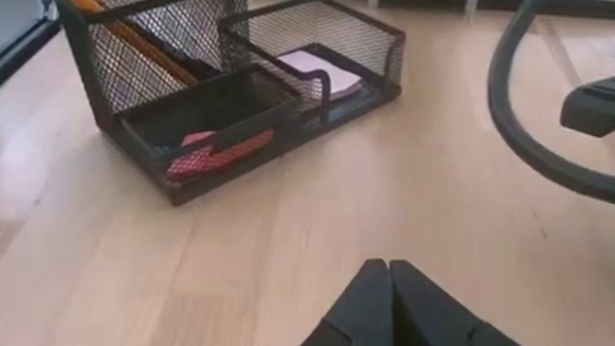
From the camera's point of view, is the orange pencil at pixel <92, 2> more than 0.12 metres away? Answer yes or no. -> Yes.
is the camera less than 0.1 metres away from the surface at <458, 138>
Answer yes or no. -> No.
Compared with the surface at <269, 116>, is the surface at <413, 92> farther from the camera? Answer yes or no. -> Yes.
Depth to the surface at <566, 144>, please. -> Approx. 0.353 metres.
